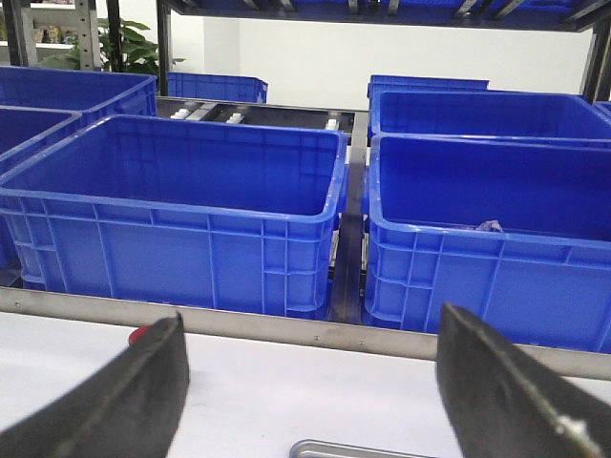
Q: Is pixel <168, 296> in front of pixel <172, 428>, as seen from the camera?
A: no
Q: How far from the camera would you say pixel <538, 203> is, in cm? Tell me briefly.
A: About 79.7 cm from the camera.
Q: i need the depth for pixel <335, 321>
(Unit: cm) Tell me briefly.
A: The camera is 58.7 cm from pixel <335, 321>.
Q: Less than 66 cm between the lens and pixel <146, 192>?
A: no
Q: Between pixel <460, 152> and pixel <412, 98>, which is nearer the lens? Tell me briefly.
A: Going with pixel <460, 152>.
Q: Taking depth into account, what's the distance between pixel <335, 321> and pixel <460, 152>, in cm? Tell me briefly.
A: About 37.4 cm, straight-line.
